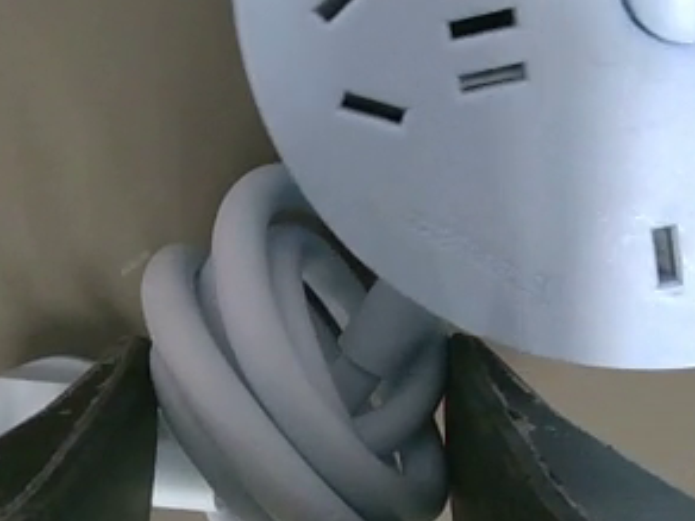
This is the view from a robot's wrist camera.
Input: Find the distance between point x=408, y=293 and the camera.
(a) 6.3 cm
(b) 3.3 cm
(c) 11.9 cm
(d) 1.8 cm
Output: c
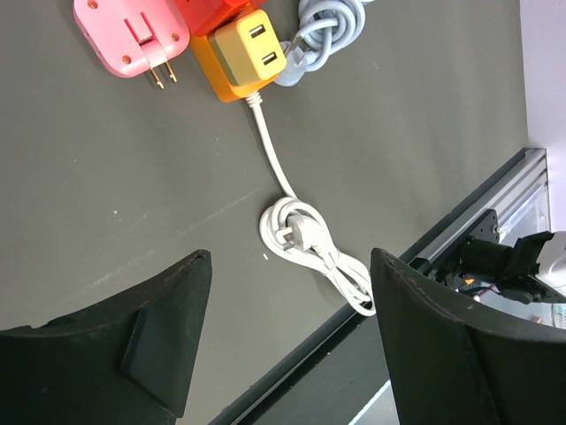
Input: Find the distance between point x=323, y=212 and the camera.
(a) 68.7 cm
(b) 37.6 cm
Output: b
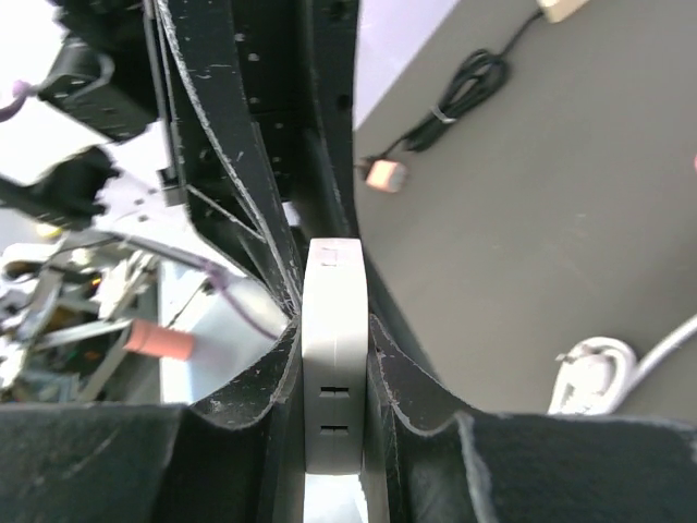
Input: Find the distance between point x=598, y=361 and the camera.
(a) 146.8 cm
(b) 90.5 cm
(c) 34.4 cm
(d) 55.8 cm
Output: c
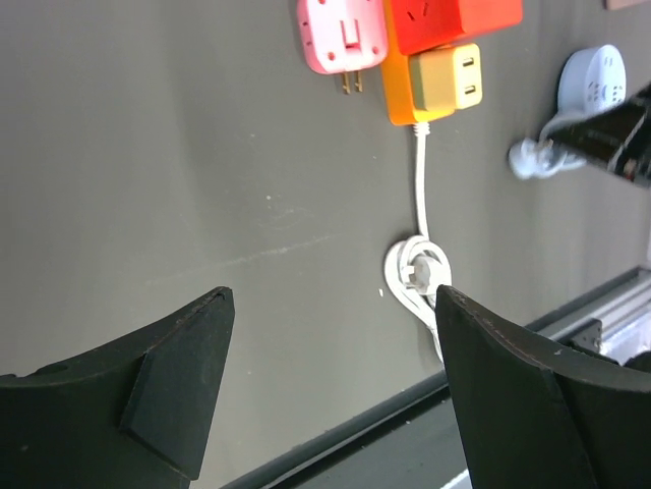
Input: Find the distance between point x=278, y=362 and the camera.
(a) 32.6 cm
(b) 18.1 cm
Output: a
